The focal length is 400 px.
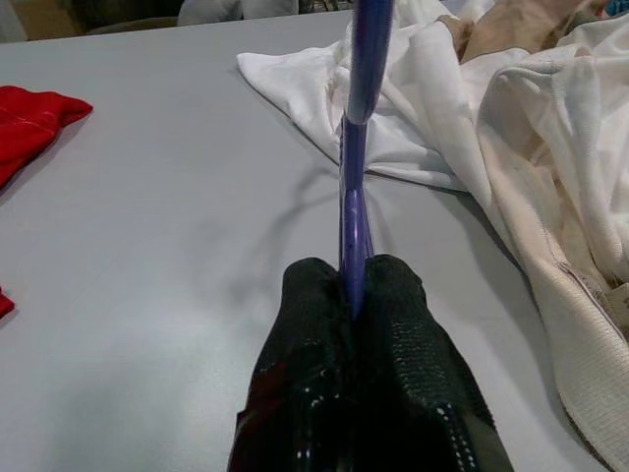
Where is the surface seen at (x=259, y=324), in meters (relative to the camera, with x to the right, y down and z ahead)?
(-0.025, 0.043, 0.184)

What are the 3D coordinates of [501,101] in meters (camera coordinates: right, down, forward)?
(0.100, -0.070, 0.210)

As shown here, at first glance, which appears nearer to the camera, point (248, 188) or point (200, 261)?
point (200, 261)

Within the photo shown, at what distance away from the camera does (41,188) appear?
27.8 centimetres

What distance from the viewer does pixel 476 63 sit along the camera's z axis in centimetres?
26.2

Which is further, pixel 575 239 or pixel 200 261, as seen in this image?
pixel 200 261

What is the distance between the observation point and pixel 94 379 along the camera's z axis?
0.552ft

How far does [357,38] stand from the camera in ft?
0.221

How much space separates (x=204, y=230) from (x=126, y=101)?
22.2 cm

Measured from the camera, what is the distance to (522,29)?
25.6 cm

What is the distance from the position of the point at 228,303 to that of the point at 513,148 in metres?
0.169

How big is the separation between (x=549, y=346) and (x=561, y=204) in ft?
0.219

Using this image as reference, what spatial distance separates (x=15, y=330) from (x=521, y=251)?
9.50 inches

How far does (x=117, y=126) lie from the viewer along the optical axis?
34.2 centimetres

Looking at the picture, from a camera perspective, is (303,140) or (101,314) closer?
(101,314)

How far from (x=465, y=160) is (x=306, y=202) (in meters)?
0.097

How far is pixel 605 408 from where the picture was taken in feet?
0.465

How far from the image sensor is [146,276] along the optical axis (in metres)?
0.210

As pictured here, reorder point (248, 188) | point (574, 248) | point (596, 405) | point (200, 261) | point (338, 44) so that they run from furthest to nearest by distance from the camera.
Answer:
point (338, 44) → point (248, 188) → point (200, 261) → point (574, 248) → point (596, 405)

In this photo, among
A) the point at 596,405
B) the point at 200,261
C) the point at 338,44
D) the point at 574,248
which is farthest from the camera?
the point at 338,44

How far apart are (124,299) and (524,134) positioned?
0.723 feet

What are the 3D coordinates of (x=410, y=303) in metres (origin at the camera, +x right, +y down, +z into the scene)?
(0.018, 0.013, 0.072)

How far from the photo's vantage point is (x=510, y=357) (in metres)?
0.165
